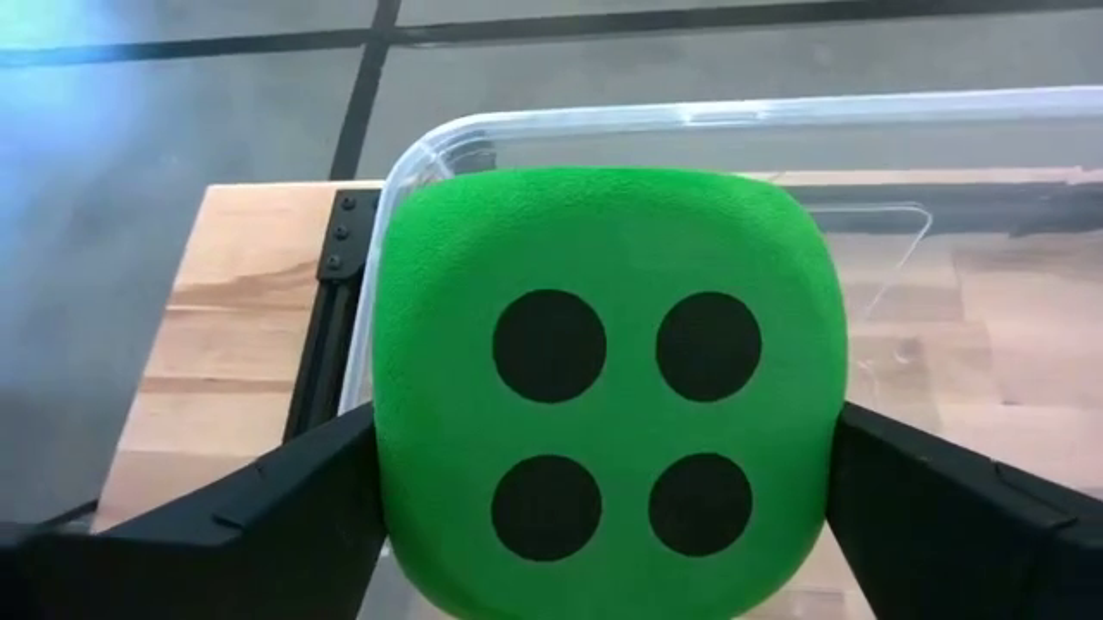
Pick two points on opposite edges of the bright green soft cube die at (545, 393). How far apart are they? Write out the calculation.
Physical span ≈ 7.3 cm
Edges: (374, 393), (843, 393)
Span in the image = 843 - 374 = 469 px
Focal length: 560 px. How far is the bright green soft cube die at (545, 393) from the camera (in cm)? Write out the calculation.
Depth = focal length · physical span / span in the image = 560 · 7.3 / 469 = 8.7 cm
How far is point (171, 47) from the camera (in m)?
1.679
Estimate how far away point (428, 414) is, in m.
0.084
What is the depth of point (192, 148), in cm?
150.9
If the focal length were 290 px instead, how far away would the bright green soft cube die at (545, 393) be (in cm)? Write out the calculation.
Depth = focal length · physical span / span in the image = 290 · 7.3 / 469 = 4.5 cm
